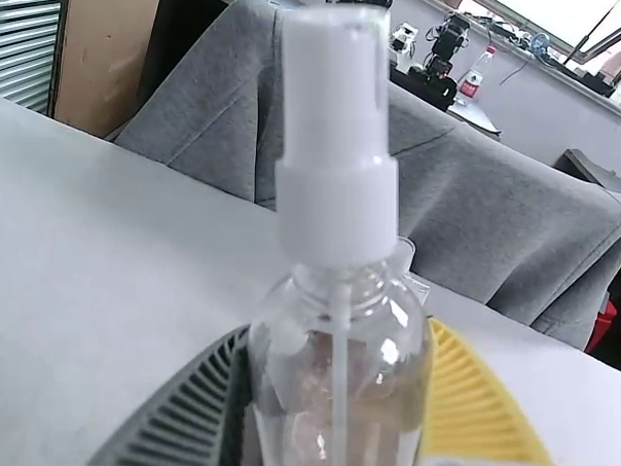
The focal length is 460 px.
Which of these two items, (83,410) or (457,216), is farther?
(457,216)

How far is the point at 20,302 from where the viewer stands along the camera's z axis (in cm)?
30.7

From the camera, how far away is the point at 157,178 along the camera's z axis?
0.47 m

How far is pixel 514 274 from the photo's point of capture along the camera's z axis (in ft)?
1.75

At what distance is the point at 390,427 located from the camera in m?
0.10

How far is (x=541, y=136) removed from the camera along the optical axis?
2.31 metres

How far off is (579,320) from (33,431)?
1.815 feet

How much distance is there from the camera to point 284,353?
0.318 feet

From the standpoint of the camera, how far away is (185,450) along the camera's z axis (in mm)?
80

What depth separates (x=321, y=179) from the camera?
7.8 centimetres

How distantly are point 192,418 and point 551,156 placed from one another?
2619mm

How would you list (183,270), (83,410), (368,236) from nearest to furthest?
(368,236) < (83,410) < (183,270)

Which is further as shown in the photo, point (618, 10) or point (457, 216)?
point (618, 10)

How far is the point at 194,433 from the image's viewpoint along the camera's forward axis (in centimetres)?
8.3

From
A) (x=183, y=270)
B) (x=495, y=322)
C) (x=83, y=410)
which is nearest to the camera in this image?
(x=83, y=410)

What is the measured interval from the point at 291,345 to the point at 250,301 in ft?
1.00

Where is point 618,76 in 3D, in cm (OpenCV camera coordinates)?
(146.6, -74.4, 218.8)

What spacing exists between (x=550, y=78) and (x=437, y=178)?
2.10 metres

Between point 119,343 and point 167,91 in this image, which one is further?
point 167,91

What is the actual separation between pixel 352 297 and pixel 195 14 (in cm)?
143.7

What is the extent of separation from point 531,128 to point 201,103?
2259 mm

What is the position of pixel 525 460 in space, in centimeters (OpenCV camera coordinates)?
(3.5, 3.7, 7.6)

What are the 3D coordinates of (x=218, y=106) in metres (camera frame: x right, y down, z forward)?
(-0.084, -0.116, 0.429)
